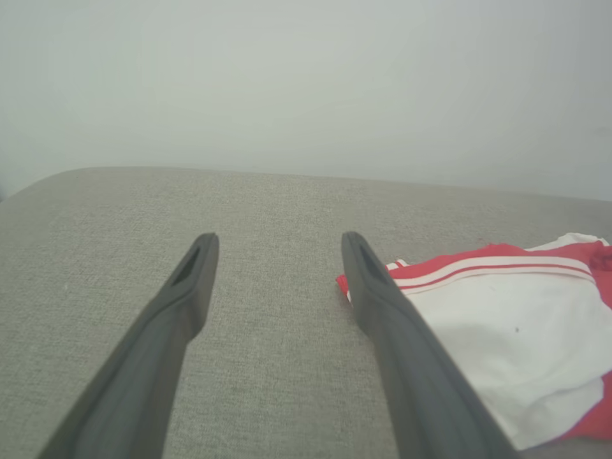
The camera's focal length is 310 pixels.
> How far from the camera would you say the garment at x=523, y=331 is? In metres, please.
Its depth is about 0.176 m.
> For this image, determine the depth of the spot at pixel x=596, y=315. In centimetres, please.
18.0 cm from the camera.
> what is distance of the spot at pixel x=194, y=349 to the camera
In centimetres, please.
20.1 cm, roughly.
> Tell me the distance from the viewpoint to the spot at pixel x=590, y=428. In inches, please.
6.6 in or so.
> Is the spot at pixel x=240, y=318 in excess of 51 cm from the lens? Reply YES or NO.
NO
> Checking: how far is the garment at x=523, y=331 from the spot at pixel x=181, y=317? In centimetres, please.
I'd say 18.4 cm.
